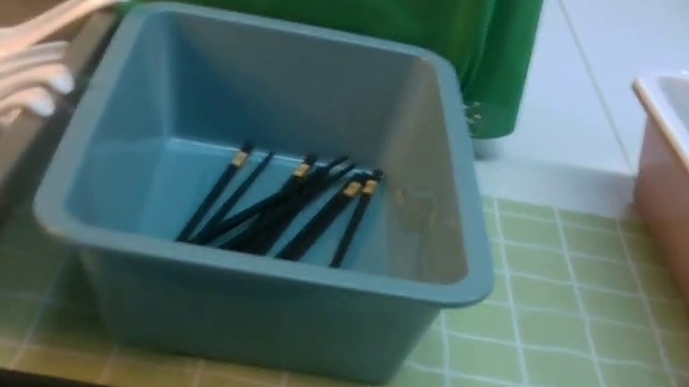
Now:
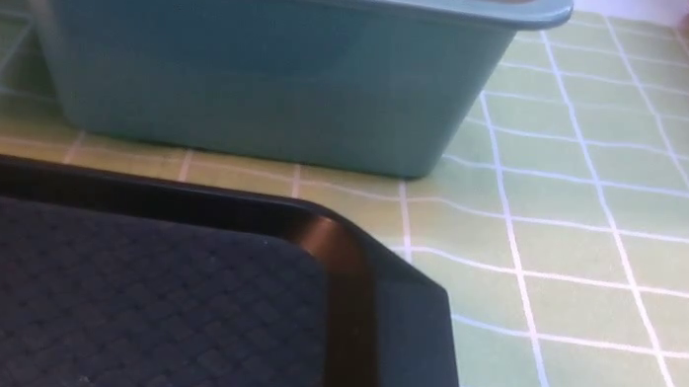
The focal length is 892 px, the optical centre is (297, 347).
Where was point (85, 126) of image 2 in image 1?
[120, 338]
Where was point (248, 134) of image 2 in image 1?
[248, 349]
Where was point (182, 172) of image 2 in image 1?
[194, 384]
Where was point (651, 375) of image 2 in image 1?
out of view
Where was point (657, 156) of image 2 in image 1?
[582, 360]
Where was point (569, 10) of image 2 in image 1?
[493, 286]
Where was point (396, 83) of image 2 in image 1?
[363, 325]
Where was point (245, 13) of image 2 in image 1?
[247, 280]
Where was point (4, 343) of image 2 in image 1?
out of view
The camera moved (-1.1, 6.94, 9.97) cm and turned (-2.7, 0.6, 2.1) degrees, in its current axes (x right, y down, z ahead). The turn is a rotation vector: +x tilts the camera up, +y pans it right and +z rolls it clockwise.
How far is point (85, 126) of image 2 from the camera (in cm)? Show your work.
Match in image 1: (120, 338)
Lens distortion: small
With the camera's turn undone = (120, 338) rotated by (2.7, -0.6, -2.1) degrees = (109, 303)
Parallax in y = 303 - 126 = 177 px
Pixels from centre = 303 - 347 = -44 px
Depth = (focal length * move down - pixels from centre * move ahead) / parallax = (892 * 6.94 - (-44) * 9.97) / 177 = (6190.48 - (-438.68)) / 177 = 6629.16 / 177 = 37.5 cm
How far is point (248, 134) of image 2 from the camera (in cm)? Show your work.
Match in image 1: (248, 349)
Lens distortion: small
With the camera's turn undone = (248, 349) rotated by (2.7, -0.6, -2.1) degrees = (238, 309)
Parallax in y = 309 - 134 = 175 px
Pixels from centre = 309 - 347 = -38 px
Depth = (focal length * move down - pixels from centre * move ahead) / parallax = (892 * 6.94 - (-38) * 9.97) / 175 = (6190.48 - (-378.86)) / 175 = 6569.34 / 175 = 37.5 cm
